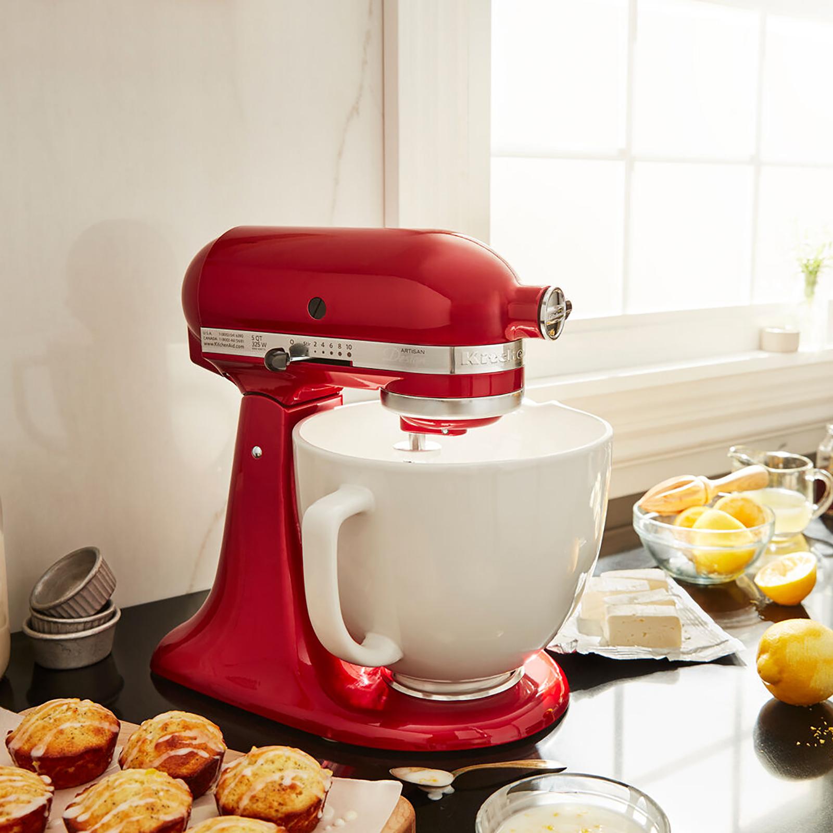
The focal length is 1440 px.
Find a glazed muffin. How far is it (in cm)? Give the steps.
Pixel: (65, 741)
Edges: (7, 748), (117, 734)
Span in pixels = sqrt((117 - 7)^2 + (748 - 734)^2) = 111 px
Physical span: about 7.2 cm
Depth = focal length * physical span / span in pixels = 1440 * 7.2 / 111 = 93.4 cm
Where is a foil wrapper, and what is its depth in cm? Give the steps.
Pixel: (692, 636)
Edges: (547, 646), (739, 640)
Span in pixels = sqrt((739 - 547)^2 + (646 - 640)^2) = 192 px
Physical span: about 15.3 cm
Depth = focal length * physical span / span in pixels = 1440 * 15.3 / 192 = 114.8 cm
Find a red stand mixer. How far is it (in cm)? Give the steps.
Pixel: (298, 373)
Edges: (327, 735), (364, 231)
Span in pixels = sqrt((364 - 327)^2 + (735 - 231)^2) = 505 px
Physical span: about 35.6 cm
Depth = focal length * physical span / span in pixels = 1440 * 35.6 / 505 = 101.5 cm
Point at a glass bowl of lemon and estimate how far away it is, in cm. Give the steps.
Pixel: (706, 539)
Edges: (643, 544), (773, 531)
Span in pixels = sqrt((773 - 643)^2 + (544 - 531)^2) = 131 px
Physical span: about 11.8 cm
Depth = focal length * physical span / span in pixels = 1440 * 11.8 / 131 = 129.7 cm
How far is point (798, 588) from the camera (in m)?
1.248
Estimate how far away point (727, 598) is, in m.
1.279
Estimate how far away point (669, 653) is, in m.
1.131
